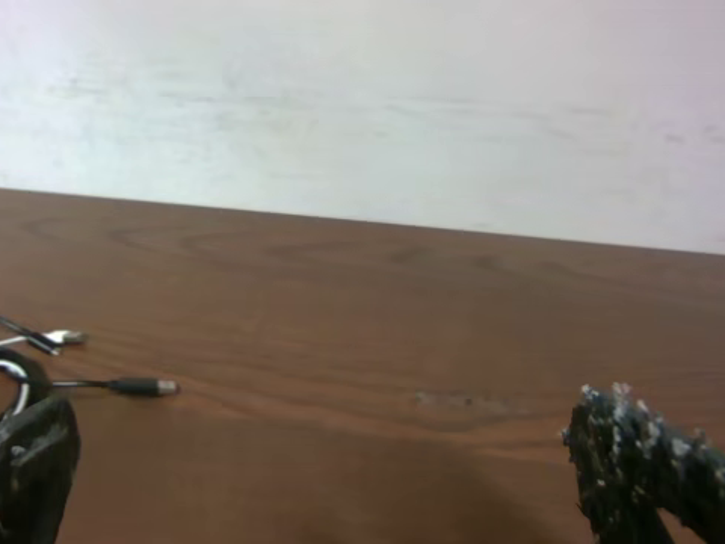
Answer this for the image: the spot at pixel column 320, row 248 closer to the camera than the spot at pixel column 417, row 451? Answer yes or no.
No.
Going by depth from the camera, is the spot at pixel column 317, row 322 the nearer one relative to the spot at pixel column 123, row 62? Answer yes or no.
Yes.
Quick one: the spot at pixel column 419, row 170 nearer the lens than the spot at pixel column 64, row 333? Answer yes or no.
No.
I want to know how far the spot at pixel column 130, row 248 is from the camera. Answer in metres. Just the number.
0.520
